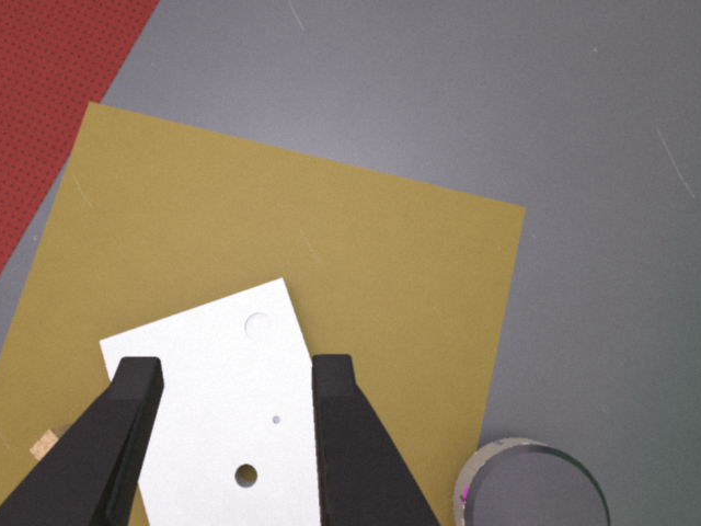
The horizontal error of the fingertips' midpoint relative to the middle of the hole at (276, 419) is 38mm.
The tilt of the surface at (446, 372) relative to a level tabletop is 0°.
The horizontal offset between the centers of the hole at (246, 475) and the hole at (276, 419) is 39mm.
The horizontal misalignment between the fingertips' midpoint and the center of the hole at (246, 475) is 76mm.
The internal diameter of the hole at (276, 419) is 6mm.
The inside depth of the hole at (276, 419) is 8mm.
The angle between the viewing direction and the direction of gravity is 11°.
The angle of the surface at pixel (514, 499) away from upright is 90°.
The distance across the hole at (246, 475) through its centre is 15mm.
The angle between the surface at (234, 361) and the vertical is 90°.
